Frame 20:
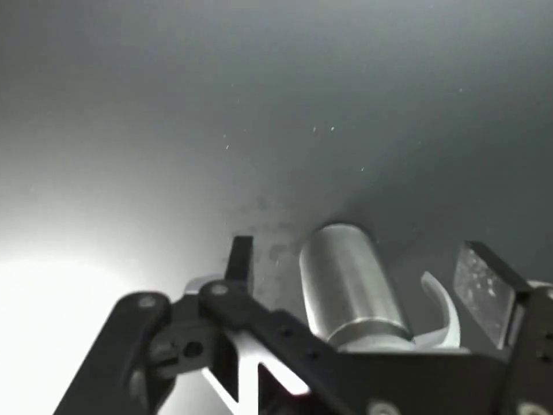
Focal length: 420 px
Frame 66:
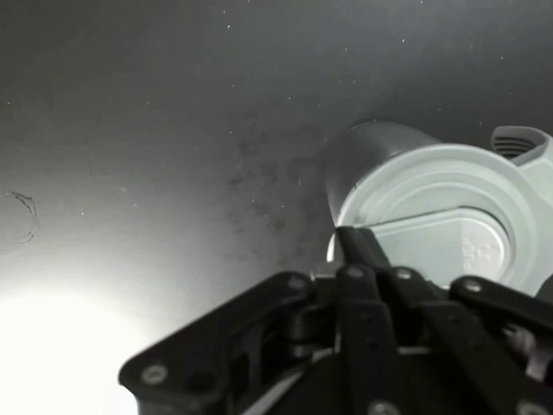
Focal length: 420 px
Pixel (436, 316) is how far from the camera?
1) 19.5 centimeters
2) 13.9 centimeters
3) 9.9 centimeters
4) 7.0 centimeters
3
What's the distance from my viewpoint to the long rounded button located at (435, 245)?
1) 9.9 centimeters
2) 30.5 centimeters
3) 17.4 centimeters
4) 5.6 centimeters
3
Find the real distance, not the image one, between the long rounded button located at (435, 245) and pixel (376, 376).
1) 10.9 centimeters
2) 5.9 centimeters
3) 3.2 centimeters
1
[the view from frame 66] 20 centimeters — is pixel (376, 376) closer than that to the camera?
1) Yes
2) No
1
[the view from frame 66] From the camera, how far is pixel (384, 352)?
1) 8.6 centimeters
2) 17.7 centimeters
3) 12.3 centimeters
1
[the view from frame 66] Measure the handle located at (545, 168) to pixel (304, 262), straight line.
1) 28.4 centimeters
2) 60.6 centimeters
1
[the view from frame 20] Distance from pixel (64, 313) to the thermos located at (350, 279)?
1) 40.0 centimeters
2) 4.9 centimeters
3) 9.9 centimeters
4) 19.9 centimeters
1
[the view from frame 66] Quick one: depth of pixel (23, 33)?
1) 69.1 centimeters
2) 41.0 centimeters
2
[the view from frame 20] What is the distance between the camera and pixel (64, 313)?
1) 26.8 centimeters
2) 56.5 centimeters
2
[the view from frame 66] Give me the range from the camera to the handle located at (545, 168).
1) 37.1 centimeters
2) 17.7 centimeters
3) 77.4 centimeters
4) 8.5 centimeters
2
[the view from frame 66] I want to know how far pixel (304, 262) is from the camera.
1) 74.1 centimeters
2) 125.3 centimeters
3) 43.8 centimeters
3
